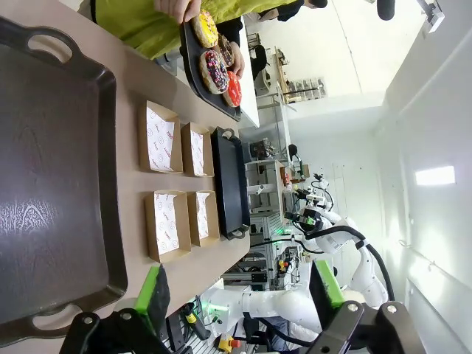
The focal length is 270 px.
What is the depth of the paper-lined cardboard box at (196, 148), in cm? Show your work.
Actual size ≈ 14.8 cm
Endpoints: (195, 123), (199, 176)
Size in the image = sqrt((199 - 195)^2 + (176 - 123)^2) = 53 px
Distance = focal length * actual size / size in the image = 270 * 14.8 / 53 = 75.4 cm
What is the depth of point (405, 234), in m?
3.146
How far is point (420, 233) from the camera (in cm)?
268.2
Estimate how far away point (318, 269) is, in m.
0.130
